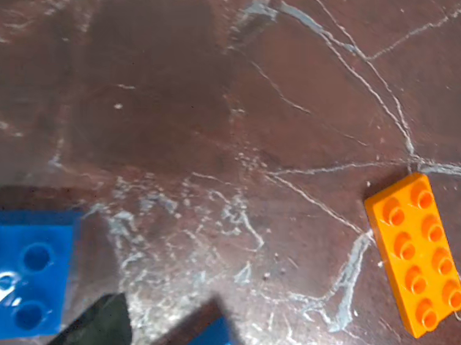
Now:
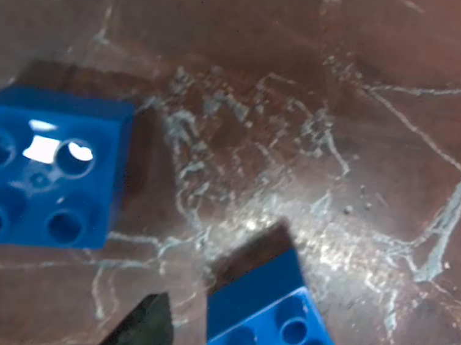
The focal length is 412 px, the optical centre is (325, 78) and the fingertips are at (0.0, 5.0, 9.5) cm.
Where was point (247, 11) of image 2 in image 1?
[172, 127]
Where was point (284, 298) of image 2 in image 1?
out of view
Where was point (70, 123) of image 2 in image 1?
[31, 232]
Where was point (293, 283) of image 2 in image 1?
[222, 343]
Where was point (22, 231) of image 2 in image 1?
out of view
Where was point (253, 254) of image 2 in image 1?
[188, 327]
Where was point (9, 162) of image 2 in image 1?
out of view
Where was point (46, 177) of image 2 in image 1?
[11, 278]
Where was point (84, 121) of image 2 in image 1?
[42, 229]
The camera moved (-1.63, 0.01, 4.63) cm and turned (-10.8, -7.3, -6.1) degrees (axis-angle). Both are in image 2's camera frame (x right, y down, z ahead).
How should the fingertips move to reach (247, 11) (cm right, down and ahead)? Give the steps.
In image 1: (172, 127)
Lens distortion: small, but non-square pixels can throw off triangulation
Depth ≈ 12.1 cm
Right of the camera = (x - centre x) * depth / focal length = (247 - 325) * 12.1 / 412 = -2.3 cm
Down from the camera = (y - centre y) * depth / focal length = (11 - 78) * 12.1 / 412 = -2.0 cm
From the fingertips = (right, down, depth) - fingertips = (-2.3, -2.0, 12.1) - (0.0, 5.0, 9.5) = (-2.3, -7.0, 2.6) cm
Between the fingers? no
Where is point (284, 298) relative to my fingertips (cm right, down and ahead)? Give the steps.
In image 1: out of view, so can't triangulate
Depth ≈ 11.9 cm
Right of the camera ≈ -1.2 cm
Down from the camera ≈ 6.0 cm
From the fingertips = (right, down, depth) - fingertips = (-1.2, 6.0, 11.9) - (0.0, 5.0, 9.5) = (-1.2, 1.0, 2.4) cm
Between the fingers? no
